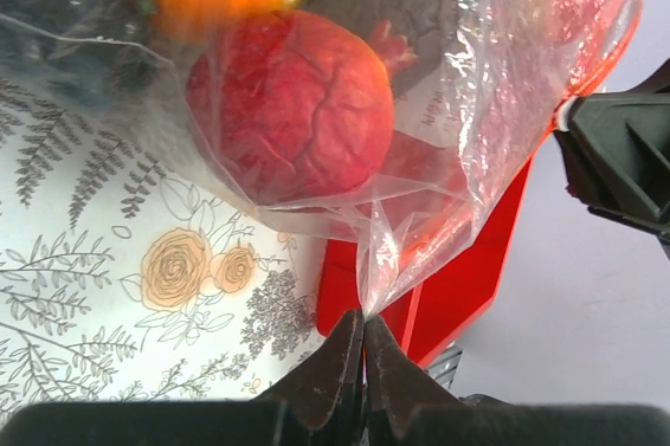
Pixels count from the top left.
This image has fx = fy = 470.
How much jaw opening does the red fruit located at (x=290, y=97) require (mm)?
67
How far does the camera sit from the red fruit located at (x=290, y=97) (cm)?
13.4
